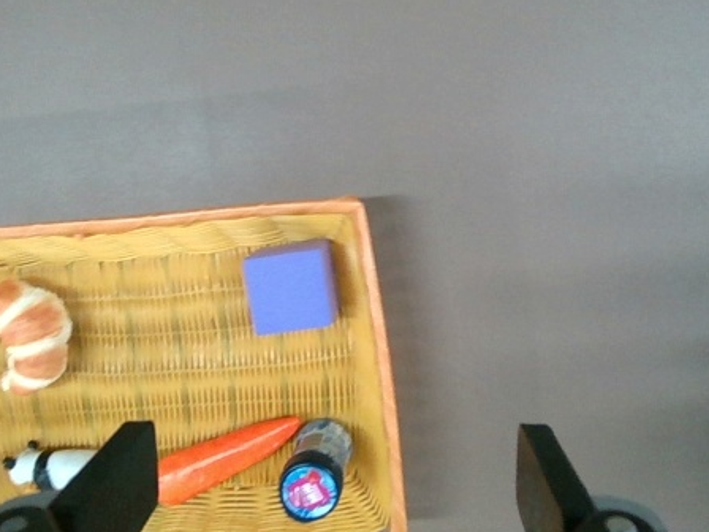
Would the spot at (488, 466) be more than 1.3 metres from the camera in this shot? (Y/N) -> N
